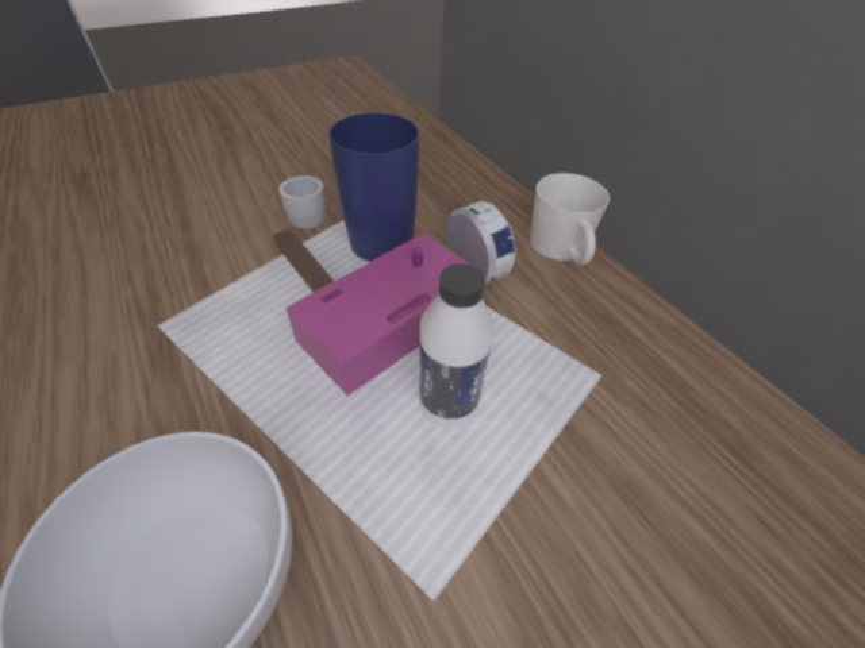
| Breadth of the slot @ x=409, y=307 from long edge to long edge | 1.2 centimeters |
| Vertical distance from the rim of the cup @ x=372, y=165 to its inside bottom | 13.3 centimeters |
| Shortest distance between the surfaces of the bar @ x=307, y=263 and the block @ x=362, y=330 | 2.2 centimeters |
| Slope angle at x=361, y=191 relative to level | 88° |
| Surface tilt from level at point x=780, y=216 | 90° |
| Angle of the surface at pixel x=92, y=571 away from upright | 34° |
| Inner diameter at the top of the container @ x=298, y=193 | 4.2 centimeters |
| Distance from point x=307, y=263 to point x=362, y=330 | 14.8 centimeters |
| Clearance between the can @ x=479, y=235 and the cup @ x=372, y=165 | 3.9 centimeters |
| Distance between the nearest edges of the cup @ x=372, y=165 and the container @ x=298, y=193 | 4.2 centimeters |
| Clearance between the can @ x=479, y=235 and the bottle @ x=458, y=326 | 11.1 centimeters |
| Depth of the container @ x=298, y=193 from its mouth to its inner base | 4.1 centimeters |
